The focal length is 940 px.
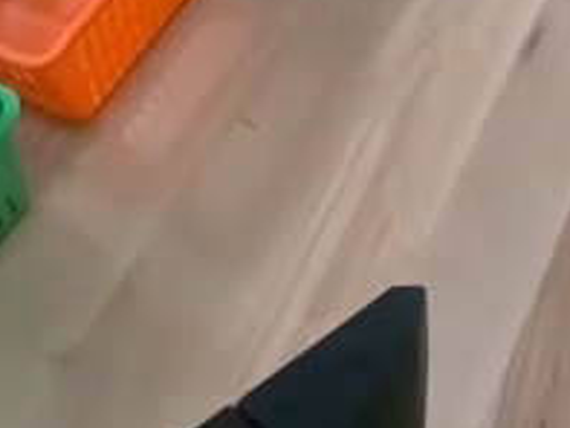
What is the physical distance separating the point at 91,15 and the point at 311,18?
0.096 m

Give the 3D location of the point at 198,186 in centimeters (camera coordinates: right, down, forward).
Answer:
(-3.0, -1.0, 36.1)

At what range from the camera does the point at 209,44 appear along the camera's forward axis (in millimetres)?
393

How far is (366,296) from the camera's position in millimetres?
330

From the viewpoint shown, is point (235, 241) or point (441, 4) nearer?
point (235, 241)

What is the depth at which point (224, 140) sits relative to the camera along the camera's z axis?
369 mm

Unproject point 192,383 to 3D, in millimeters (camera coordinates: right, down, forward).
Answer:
(-29, 56, 325)

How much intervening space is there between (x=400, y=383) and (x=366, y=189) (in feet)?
0.870

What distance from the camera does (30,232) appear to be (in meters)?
0.362

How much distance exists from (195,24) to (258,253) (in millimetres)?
110

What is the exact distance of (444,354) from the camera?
0.314 m

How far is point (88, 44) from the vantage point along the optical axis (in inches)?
13.53

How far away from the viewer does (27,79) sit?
1.109ft

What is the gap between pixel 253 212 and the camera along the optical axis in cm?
35.2

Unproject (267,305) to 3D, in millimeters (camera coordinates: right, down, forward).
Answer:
(-4, 31, 334)

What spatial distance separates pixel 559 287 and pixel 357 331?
24.2cm

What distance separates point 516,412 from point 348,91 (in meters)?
0.143

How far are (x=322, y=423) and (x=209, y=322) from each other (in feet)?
0.861

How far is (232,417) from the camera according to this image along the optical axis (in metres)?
0.077
